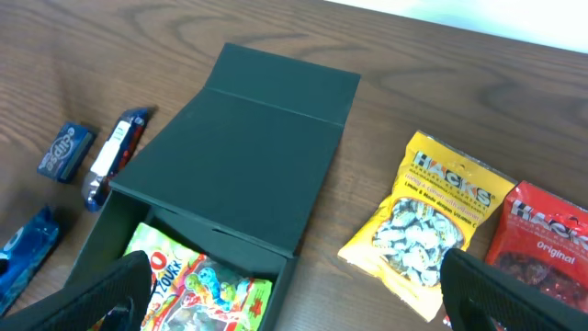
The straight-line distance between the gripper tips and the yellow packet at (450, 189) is 10.8 inches.
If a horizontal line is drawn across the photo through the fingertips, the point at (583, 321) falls below it.
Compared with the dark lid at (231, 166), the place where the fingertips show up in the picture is lower.
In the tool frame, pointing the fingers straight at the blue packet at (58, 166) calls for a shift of 11.9 inches left and 3.6 inches down.
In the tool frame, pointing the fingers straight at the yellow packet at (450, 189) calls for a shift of 6.6 inches right and 3.3 inches down.
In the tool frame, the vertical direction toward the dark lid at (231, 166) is down.
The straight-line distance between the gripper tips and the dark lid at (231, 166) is 9.5 inches.
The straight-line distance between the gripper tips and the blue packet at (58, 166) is 16.4 inches.
